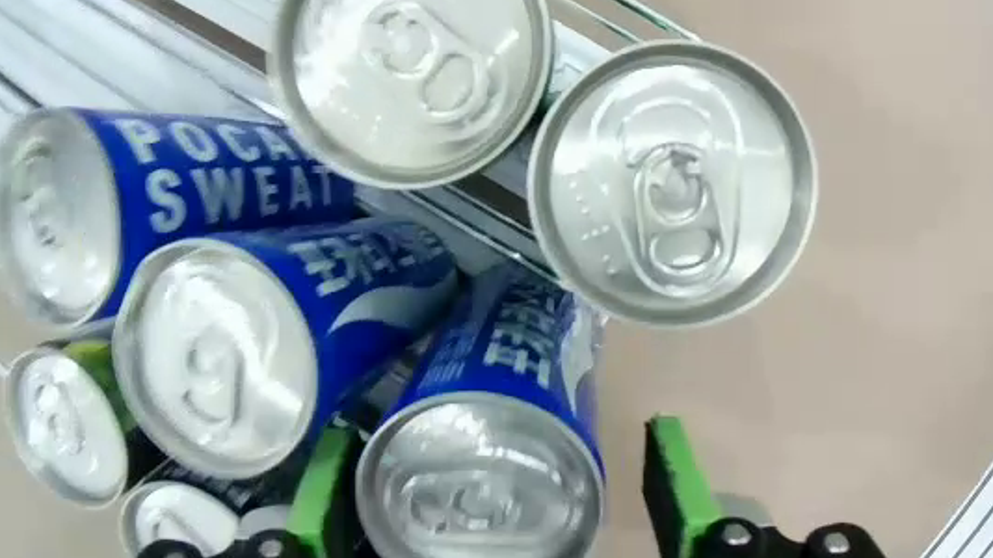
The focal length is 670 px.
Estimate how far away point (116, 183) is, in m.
0.129
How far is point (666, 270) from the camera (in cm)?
11.9
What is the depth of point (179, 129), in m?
0.161
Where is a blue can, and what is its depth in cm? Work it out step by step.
Pixel: (478, 473)
Endpoints: (409, 387), (603, 508)
Size in pixels = √((603 - 409)² + (508 - 387)²) = 229 px
Real size ≈ 4.8 cm
Distance = focal length · real size / size in pixels = 670 · 4.8 / 229 = 14.0 cm
